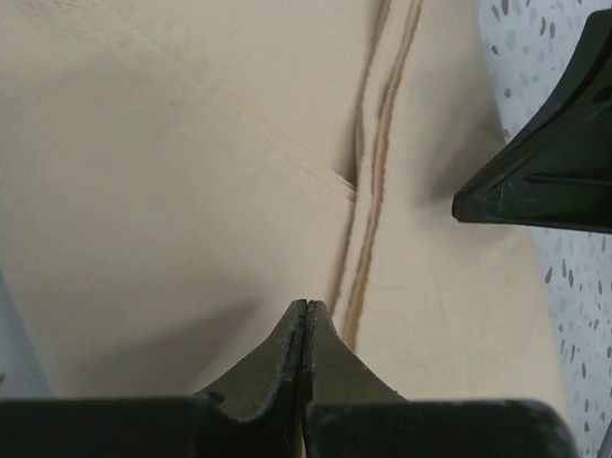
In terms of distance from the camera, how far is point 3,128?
0.410ft

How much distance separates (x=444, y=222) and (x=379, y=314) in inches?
2.85

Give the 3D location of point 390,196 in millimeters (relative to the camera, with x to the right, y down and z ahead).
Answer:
(43, -17, 218)

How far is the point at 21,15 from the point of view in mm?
127

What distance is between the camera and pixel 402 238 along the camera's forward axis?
22.5cm

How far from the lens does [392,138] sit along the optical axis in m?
0.22

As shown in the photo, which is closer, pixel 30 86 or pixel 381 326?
pixel 30 86

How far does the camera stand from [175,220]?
157mm

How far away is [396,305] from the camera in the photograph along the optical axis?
0.22 metres

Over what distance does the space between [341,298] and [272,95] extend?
9.5cm

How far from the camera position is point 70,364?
0.14 m

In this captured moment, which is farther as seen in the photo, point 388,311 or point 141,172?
point 388,311

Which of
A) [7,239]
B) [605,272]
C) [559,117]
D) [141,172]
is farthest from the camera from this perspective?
[605,272]

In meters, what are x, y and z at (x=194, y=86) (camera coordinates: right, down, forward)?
(-0.040, -0.052, 0.160)

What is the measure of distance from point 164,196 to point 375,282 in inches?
4.27

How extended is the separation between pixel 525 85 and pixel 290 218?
270mm

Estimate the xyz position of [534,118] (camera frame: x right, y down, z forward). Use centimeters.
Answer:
(11.3, -5.5, 20.7)

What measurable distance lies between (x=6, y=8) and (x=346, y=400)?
0.452ft

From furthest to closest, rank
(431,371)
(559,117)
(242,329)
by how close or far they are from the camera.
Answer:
1. (431,371)
2. (559,117)
3. (242,329)

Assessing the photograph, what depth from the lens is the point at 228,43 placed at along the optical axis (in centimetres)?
16.9

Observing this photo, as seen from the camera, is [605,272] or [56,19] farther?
[605,272]

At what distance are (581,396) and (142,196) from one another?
518mm

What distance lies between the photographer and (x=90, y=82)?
13.9 cm
